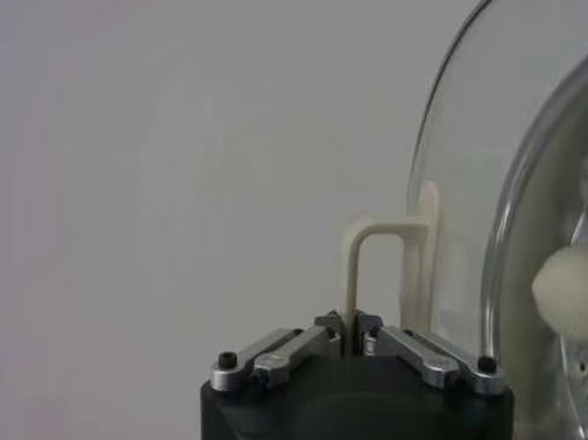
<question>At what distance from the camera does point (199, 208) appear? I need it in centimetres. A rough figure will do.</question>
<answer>Depth: 55cm.</answer>
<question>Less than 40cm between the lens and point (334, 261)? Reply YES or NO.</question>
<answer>NO</answer>
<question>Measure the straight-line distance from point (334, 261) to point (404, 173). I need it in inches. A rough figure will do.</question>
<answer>roughly 6in</answer>
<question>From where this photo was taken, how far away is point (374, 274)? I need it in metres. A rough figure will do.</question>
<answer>0.53m.</answer>
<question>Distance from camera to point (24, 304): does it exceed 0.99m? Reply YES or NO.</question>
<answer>NO</answer>
